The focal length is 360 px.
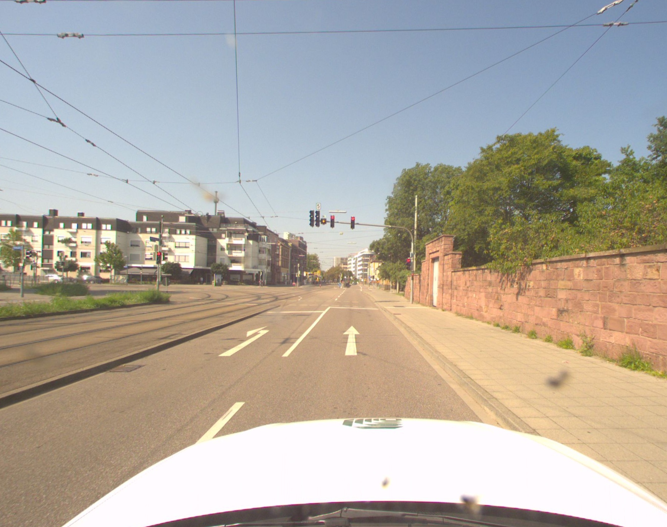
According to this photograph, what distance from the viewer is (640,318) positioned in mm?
5291

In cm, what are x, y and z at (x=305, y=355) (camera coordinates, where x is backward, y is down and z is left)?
(-748, 189, 55)

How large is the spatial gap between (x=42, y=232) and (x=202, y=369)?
8819cm

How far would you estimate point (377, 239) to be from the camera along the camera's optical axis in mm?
36450

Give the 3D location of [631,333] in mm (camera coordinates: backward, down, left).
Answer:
(-5472, 1139, -4944)

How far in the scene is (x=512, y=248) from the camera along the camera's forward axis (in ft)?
32.0

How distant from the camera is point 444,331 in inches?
387

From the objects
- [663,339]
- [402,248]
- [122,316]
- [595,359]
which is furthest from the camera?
[402,248]

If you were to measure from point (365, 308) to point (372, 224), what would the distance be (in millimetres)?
7117

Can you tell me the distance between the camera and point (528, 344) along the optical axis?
7488 millimetres

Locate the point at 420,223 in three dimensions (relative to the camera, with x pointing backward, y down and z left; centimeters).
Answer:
(-3668, -407, -914)

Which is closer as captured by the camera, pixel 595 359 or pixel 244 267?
pixel 595 359

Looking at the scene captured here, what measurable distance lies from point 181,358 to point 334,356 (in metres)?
3.11

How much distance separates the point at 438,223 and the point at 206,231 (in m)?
61.9

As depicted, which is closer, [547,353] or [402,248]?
[547,353]

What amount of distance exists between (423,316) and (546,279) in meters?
6.21

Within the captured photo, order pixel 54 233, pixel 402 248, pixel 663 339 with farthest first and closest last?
pixel 54 233
pixel 402 248
pixel 663 339

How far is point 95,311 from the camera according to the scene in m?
16.3

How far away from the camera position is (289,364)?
675 centimetres

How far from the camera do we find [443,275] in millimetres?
18107

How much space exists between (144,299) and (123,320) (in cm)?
836

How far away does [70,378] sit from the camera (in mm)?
6062

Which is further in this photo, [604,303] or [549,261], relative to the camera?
[549,261]
